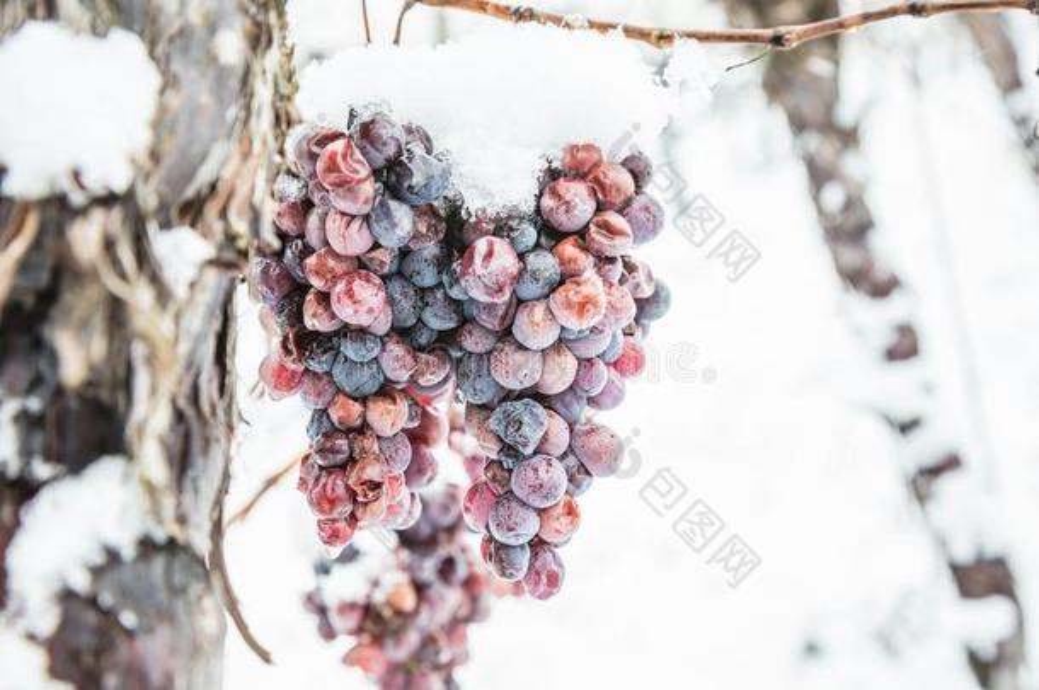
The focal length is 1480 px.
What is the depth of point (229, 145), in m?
0.311
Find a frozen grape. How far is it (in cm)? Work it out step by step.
Position in the image: (489, 270)
Edges: (487, 300), (491, 237)
Size in pixels = √((491 − 487)² + (300 − 237)²) = 63 px
Real size ≈ 1.6 cm
Distance = focal length × real size ÷ size in pixels = 1480 × 1.6 ÷ 63 = 37.6 cm
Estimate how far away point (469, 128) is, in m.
0.402
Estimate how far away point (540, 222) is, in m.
0.396
